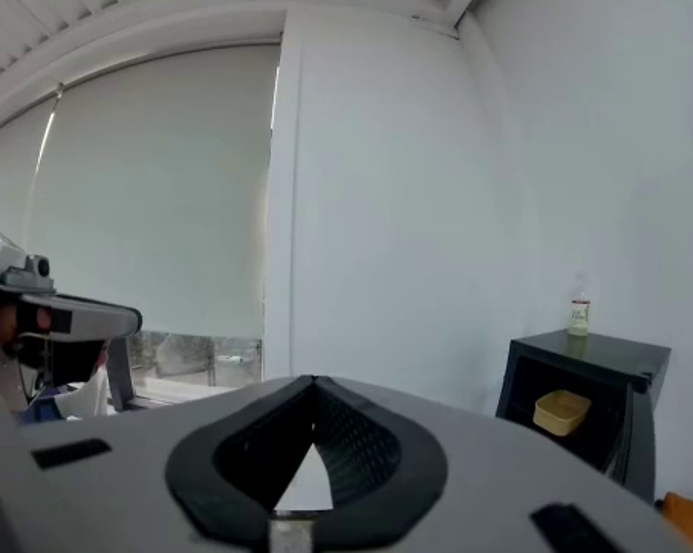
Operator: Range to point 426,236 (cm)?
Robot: Approx. 91.4 centimetres.
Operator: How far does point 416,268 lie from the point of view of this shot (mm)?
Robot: Approx. 905 millimetres.
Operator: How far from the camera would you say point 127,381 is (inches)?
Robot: Approx. 36.2 inches.
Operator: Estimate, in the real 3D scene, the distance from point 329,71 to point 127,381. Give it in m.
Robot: Approx. 1.950 metres.
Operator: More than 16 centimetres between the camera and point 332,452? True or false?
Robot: False.
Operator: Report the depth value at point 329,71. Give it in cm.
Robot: Approx. 83.6 centimetres.
